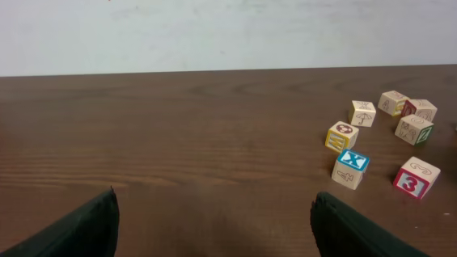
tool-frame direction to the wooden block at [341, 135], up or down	down
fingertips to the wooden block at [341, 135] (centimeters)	30
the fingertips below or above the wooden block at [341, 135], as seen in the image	below
